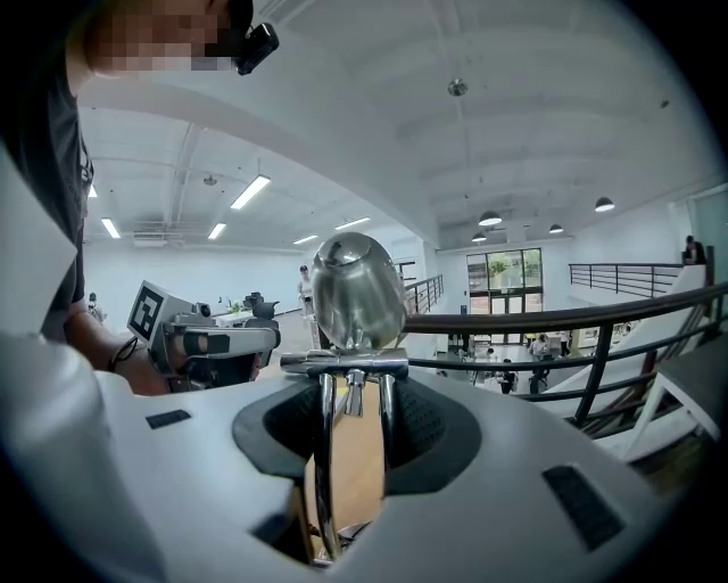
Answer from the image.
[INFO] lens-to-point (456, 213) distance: 5.95 metres
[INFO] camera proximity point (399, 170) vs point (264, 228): Point (399, 170)
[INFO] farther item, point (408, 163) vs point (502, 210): Point (502, 210)
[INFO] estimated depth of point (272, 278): 6.76 metres
